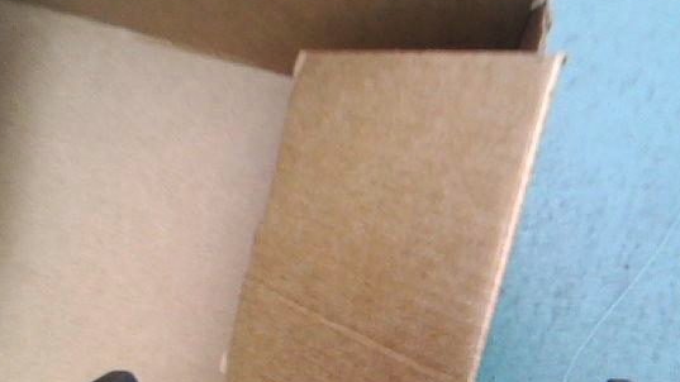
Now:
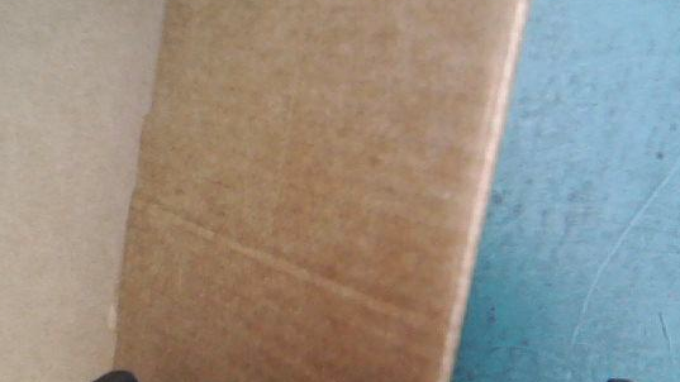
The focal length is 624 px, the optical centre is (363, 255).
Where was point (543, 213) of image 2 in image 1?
[535, 304]
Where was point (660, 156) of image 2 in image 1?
[627, 267]
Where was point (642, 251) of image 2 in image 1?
[611, 339]
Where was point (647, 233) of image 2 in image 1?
[615, 326]
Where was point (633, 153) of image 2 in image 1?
[607, 263]
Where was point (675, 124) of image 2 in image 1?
[639, 243]
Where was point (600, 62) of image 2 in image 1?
[584, 192]
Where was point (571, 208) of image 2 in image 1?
[557, 302]
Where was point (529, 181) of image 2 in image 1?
[526, 279]
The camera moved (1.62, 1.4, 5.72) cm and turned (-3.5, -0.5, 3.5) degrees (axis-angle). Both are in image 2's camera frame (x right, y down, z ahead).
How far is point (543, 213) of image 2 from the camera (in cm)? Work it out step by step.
Match in image 1: (535, 304)
Lens distortion: small
Without the rotation = (535, 304) rotated by (3.5, 0.5, -3.5) degrees = (542, 255)
Disparity in y = 255 − 213 = 42 px
Pixels from centre = 255 − 255 = 0 px
Depth = (focal length × move down − pixels from centre × move ahead) / disparity = (624 × 1.4 − 0 × 5.72) / 42 = (873.6 − 0) / 42 = 873.6 / 42 = 20.8 cm
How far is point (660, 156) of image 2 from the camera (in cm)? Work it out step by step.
Match in image 1: (627, 267)
Lens distortion: small
Without the rotation = (627, 267) rotated by (3.5, 0.5, -3.5) degrees = (633, 212)
Disparity in y = 212 − 156 = 56 px
Pixels from centre = 212 − 255 = -43 px
Depth = (focal length × move down − pixels from centre × move ahead) / disparity = (624 × 1.4 − (-43) × 5.72) / 56 = (873.6 − (-245.96)) / 56 = 1119.56 / 56 = 20.0 cm
